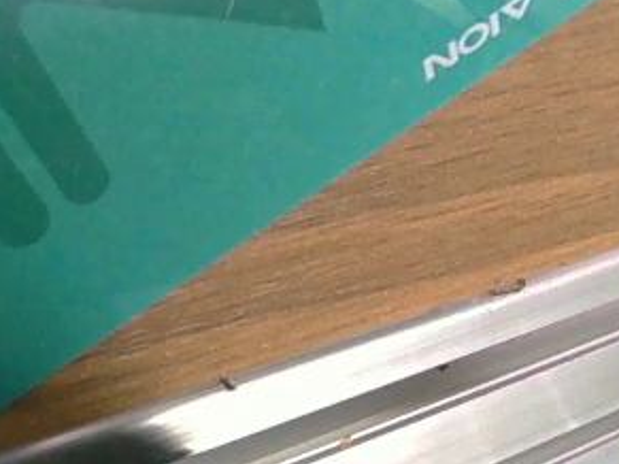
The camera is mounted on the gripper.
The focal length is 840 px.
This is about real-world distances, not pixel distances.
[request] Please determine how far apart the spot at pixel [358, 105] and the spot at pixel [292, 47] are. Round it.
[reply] 1 centimeter
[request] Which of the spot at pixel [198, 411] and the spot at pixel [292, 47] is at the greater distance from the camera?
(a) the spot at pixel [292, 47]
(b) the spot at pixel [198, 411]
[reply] (b)
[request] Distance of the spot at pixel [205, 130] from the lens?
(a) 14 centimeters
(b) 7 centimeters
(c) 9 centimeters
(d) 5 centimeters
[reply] (b)
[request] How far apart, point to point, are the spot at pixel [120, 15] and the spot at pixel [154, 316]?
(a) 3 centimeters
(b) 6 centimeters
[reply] (a)
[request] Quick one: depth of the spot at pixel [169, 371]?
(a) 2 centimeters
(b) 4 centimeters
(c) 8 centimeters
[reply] (c)
